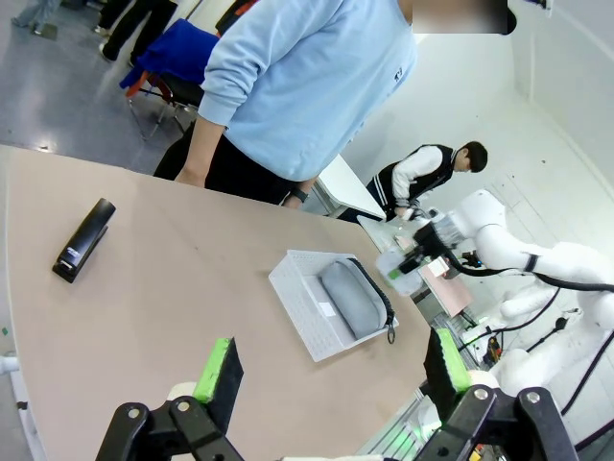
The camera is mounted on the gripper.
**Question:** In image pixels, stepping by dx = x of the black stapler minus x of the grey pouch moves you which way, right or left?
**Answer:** Left.

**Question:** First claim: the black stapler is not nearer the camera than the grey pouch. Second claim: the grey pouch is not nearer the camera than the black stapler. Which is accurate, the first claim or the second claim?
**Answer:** The second claim.

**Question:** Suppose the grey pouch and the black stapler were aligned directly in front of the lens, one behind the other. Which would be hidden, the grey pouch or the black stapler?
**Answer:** The grey pouch.

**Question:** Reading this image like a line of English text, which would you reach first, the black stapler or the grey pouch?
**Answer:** The black stapler.

